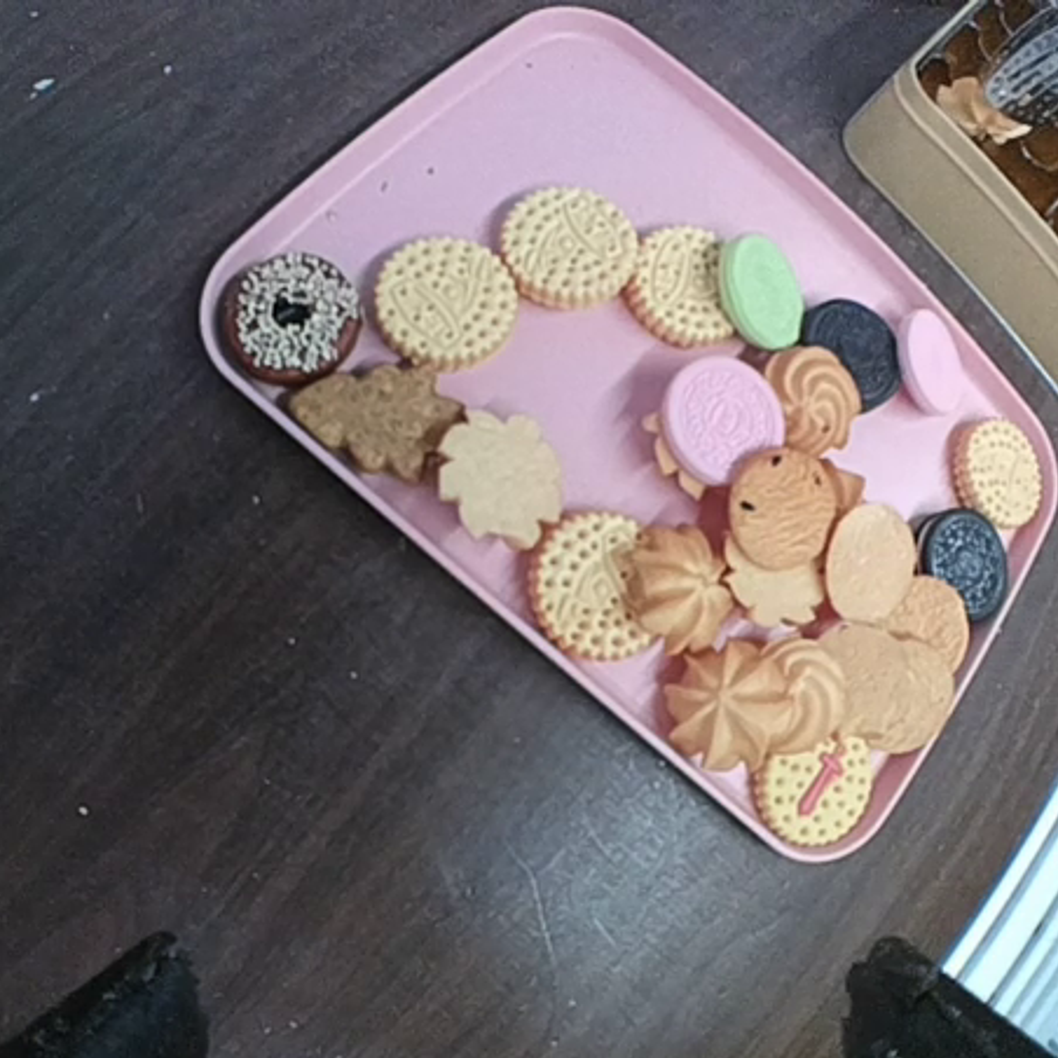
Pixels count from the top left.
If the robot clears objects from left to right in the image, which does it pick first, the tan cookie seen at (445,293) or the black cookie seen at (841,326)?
the tan cookie
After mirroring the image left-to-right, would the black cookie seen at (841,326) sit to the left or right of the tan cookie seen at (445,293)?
left
